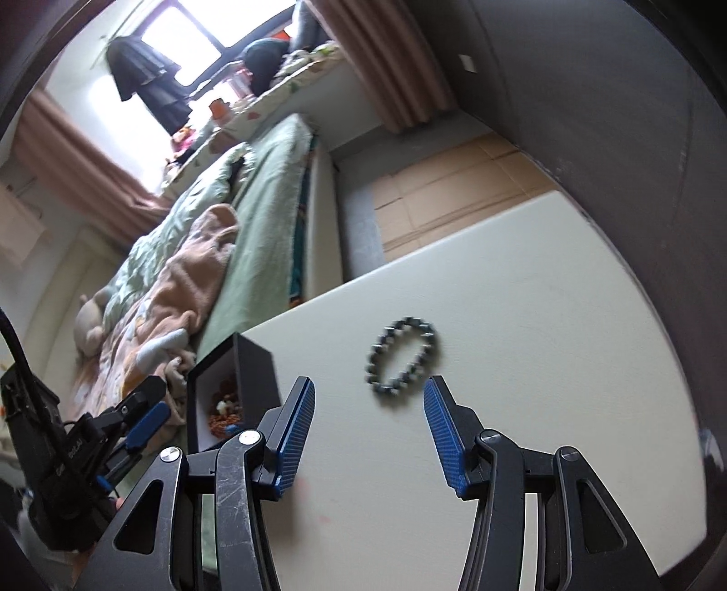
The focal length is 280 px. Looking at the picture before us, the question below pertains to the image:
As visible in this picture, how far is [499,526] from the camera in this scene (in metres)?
0.044

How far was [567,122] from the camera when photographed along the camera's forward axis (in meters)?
0.464

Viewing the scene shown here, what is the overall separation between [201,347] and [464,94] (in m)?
1.537

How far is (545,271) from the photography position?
197 millimetres

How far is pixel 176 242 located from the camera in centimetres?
71.4

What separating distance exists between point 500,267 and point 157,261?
102.5cm

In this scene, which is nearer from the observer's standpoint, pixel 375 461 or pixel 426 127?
pixel 375 461

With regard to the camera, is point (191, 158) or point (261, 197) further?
point (191, 158)

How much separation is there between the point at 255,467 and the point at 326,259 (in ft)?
2.422

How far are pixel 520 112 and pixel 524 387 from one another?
999mm

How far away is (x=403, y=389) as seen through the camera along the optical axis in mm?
217

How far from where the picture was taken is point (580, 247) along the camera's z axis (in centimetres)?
18.5

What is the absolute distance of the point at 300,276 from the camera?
2.103 ft

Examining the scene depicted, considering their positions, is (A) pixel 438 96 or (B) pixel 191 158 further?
(B) pixel 191 158

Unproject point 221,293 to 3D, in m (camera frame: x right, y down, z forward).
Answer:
(-0.268, -0.035, 0.464)

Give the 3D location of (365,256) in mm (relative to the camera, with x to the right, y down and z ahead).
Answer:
(-10, -206, 999)

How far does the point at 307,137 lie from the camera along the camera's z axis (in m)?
1.079

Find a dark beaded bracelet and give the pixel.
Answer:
(402, 357)

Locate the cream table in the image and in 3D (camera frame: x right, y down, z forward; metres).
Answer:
(522, 341), at (0.115, 0.021, 0.185)
